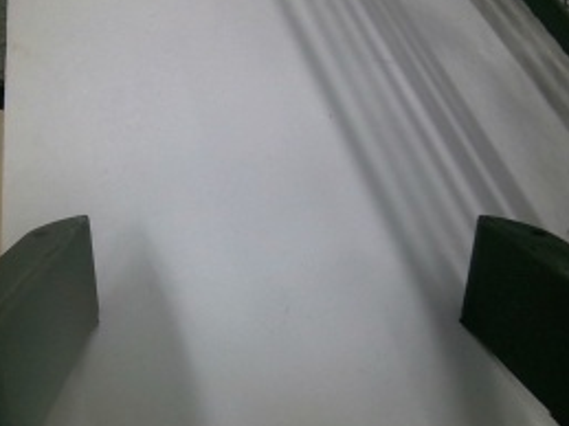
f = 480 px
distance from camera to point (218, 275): 105 mm
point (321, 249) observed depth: 111 mm
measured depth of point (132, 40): 138 mm
